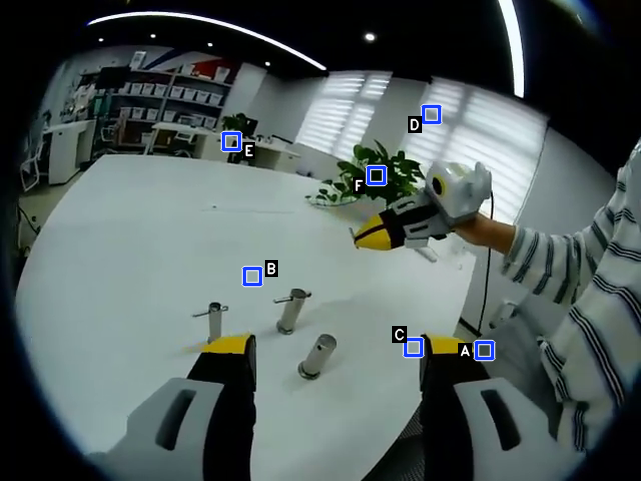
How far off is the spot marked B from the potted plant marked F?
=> About 70.6 cm
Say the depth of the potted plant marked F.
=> About 86.0 cm
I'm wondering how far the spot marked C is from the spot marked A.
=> About 13.2 cm
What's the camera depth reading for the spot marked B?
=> About 32.8 cm
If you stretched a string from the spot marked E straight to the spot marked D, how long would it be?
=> About 270.9 cm
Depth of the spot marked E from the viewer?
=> About 241.8 cm
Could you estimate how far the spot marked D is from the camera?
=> About 221.9 cm
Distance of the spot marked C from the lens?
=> About 32.2 cm
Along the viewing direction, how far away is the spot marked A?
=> About 26.2 cm
